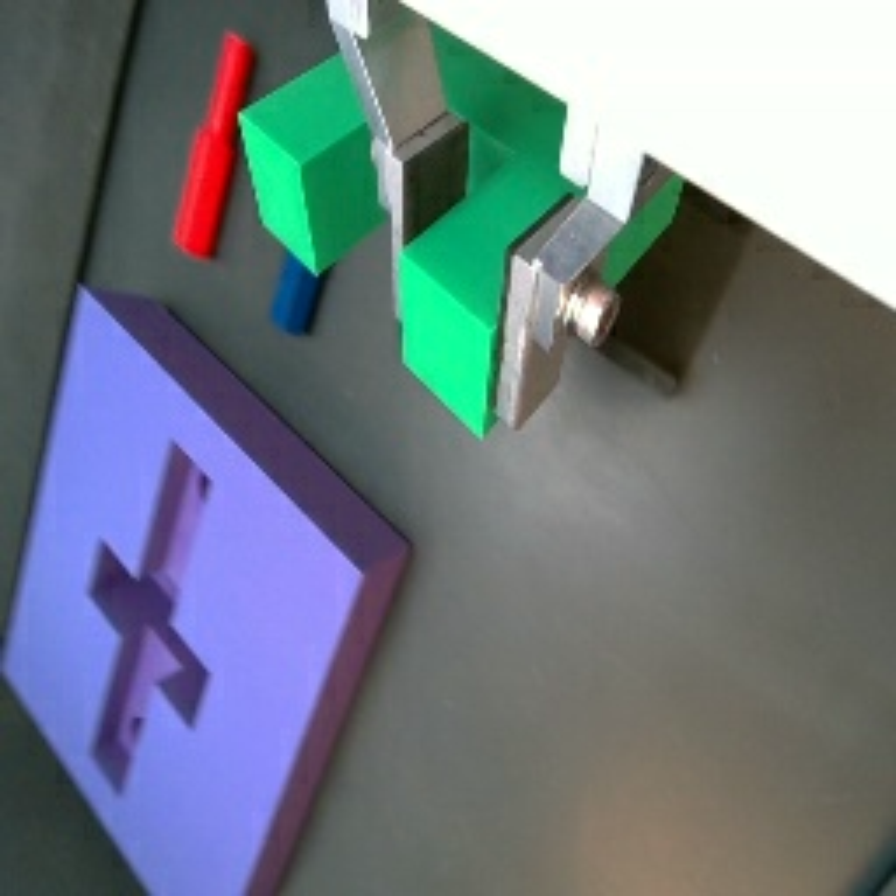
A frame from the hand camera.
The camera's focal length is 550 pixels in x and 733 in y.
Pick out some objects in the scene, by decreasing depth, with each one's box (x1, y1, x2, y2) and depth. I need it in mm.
- red peg: [172, 32, 256, 259]; 331 mm
- purple board: [4, 290, 410, 896]; 308 mm

